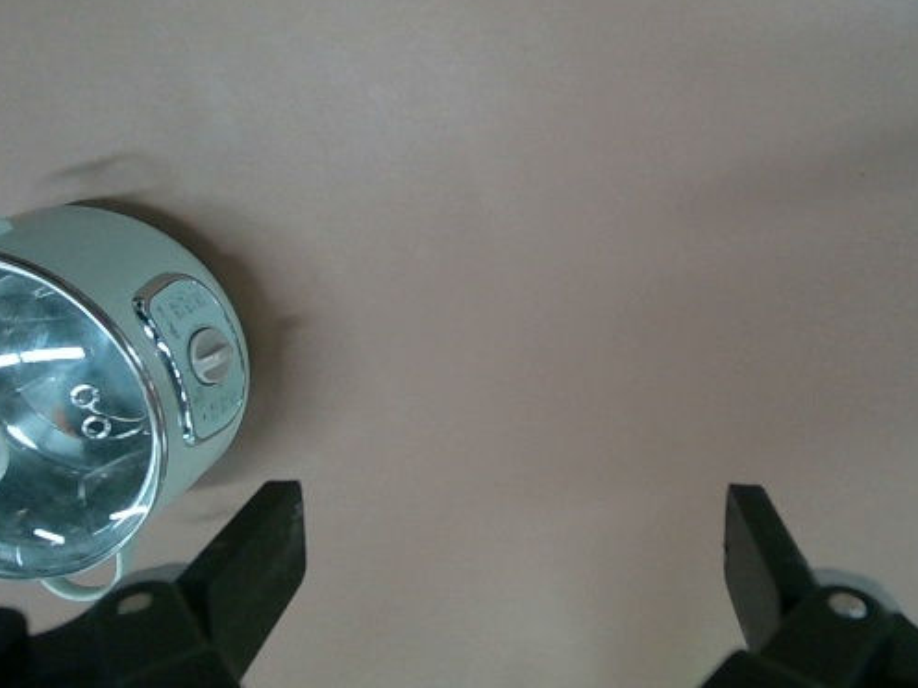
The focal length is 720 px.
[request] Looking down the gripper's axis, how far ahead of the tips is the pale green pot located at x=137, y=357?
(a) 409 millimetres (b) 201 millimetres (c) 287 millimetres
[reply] c
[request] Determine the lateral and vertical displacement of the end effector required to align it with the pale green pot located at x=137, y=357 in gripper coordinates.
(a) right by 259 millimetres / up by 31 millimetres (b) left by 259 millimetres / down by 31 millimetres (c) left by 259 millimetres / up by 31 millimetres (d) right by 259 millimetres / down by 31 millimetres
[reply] b
